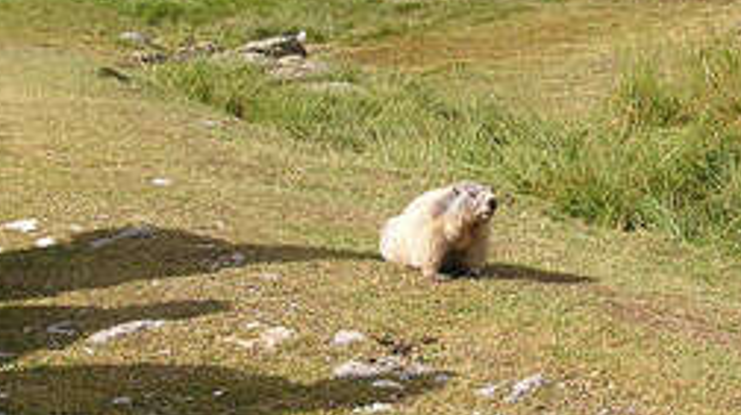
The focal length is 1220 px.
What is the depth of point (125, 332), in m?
5.49
